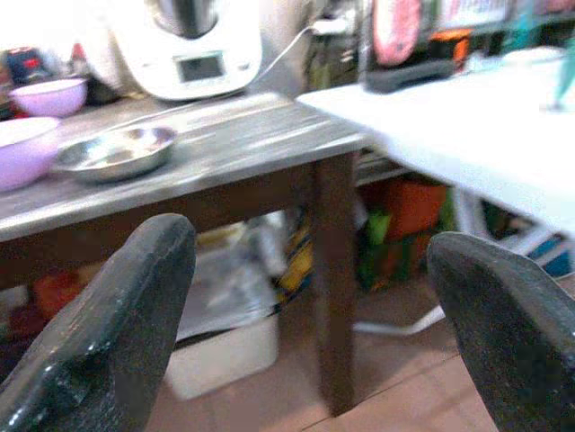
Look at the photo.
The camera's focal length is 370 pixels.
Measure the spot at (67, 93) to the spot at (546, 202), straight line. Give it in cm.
86.2 centimetres
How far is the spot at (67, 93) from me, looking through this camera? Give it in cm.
76.3 centimetres
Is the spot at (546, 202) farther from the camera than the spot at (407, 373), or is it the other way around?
The spot at (407, 373)
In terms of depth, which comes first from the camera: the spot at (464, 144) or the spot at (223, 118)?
The spot at (464, 144)
